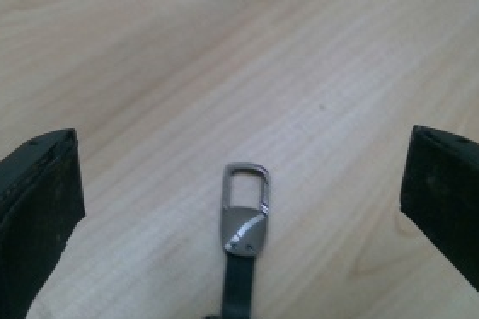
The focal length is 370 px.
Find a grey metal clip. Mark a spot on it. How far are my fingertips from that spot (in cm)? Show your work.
Where the fingertips would meet: pixel (234, 147), depth: about 11.4 cm
Grey metal clip: pixel (244, 220), depth: about 16.4 cm
Ahead = object depth - fingertip depth = 16.4 - 11.4 = 5.0 cm
Right of the fingertips: about 0.9 cm
Down from the fingertips: about 3.6 cm
Straight-line distance = sqrt(ahead^2 + right^2 + down^2) = sqrt(5.0^2 + 0.9^2 + 3.6^2) = 6.2 cm
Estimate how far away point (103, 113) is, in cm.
19.8
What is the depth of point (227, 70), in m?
0.20
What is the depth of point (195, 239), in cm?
16.8
